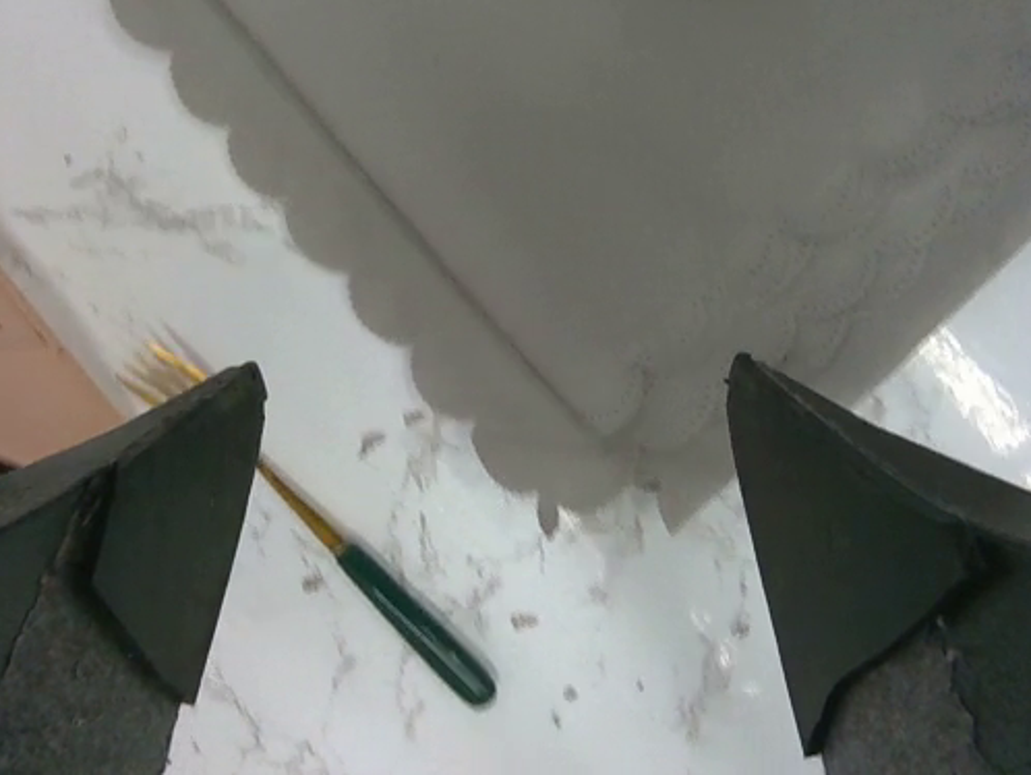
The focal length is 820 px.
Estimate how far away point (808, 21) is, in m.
0.290
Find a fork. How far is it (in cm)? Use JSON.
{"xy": [160, 371], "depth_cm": 32.7}
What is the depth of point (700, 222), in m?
0.297
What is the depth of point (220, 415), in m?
0.127
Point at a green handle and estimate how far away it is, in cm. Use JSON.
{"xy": [417, 624], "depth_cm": 31.2}
